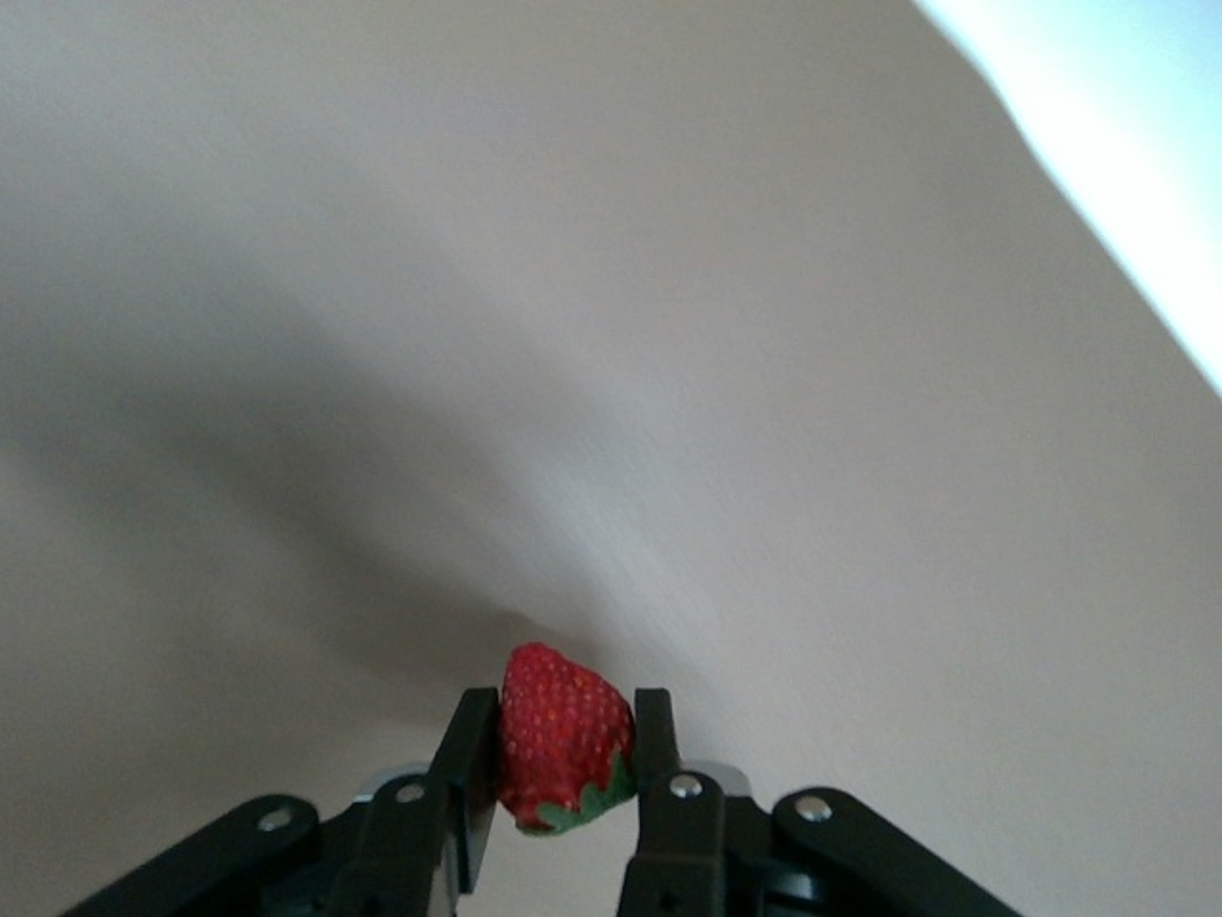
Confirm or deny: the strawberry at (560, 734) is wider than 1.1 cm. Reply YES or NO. YES
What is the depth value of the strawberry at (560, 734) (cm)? 13.6 cm
